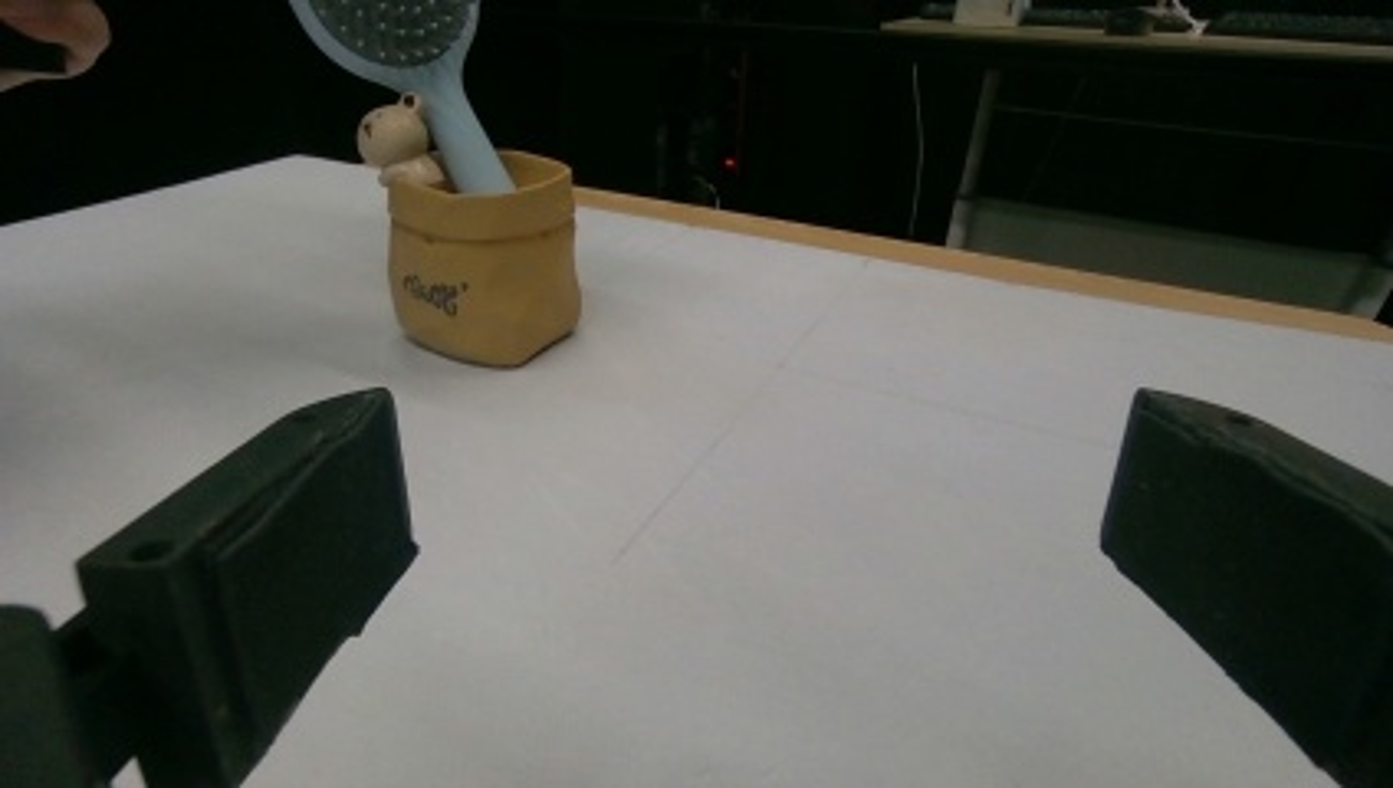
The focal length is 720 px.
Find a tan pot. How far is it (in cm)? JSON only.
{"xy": [481, 254], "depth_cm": 28.3}
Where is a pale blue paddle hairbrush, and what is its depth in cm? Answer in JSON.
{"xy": [399, 41], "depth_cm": 28.1}
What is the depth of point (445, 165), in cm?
29.7
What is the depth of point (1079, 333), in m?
0.346
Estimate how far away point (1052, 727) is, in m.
0.169
